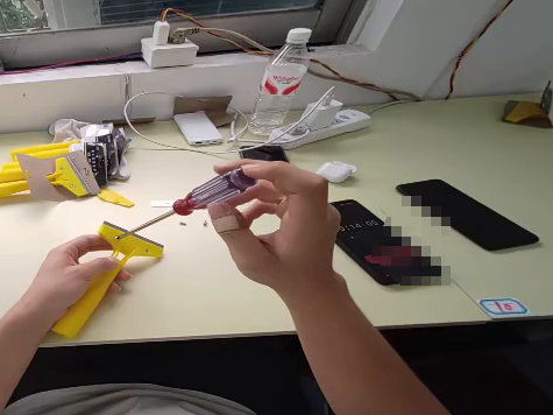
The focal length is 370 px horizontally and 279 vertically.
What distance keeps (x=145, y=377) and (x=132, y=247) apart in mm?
272

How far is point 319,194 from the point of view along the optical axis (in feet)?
0.876

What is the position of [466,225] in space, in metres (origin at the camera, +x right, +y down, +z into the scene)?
(0.228, 0.034, 0.673)

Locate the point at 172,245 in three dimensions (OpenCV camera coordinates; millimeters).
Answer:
(-130, 69, 504)

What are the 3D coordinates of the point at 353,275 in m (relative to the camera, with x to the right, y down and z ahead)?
(0.081, 0.108, 0.531)

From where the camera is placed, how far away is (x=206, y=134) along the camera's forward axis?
2.437 ft

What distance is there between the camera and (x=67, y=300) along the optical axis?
0.333 meters

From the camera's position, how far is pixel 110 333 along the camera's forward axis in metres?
0.385

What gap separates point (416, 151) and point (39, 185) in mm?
636

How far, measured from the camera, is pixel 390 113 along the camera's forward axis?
36.98 inches

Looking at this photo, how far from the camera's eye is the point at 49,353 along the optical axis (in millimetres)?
493

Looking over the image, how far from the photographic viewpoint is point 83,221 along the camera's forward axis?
49.9 cm

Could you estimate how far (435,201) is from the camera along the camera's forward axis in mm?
701

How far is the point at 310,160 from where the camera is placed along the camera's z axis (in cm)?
74.4

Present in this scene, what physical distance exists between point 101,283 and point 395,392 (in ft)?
0.926
